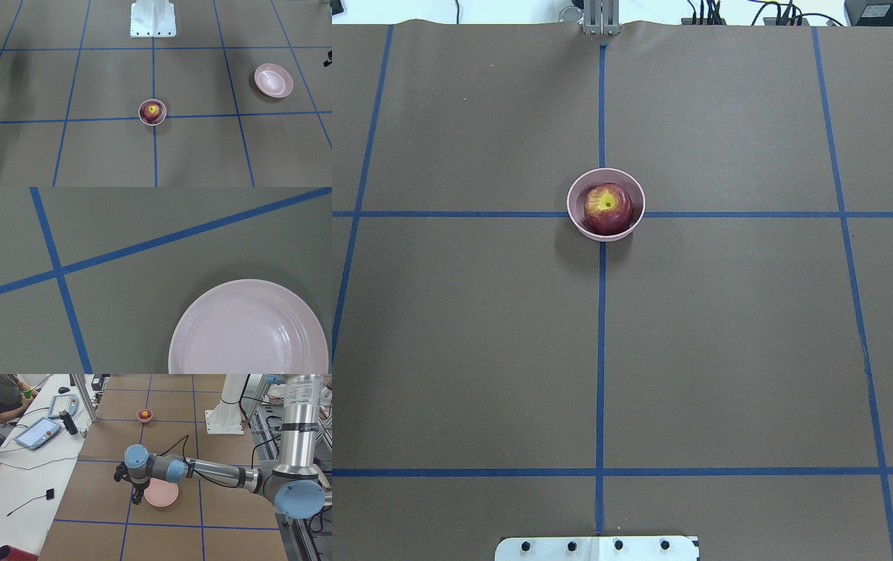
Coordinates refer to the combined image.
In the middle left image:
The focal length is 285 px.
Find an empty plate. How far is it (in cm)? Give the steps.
Position in the image: (249, 348)
Opposite edges: (171, 342), (326, 342)
Size in the image = 326 - 171 = 155 px
Physical size ~ 19.7 cm
Depth = focal length * physical size / size in the image = 285 * 19.7 / 155 = 36.2 cm
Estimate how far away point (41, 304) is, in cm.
35.9
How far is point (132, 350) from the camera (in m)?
0.363
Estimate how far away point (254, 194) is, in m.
0.381
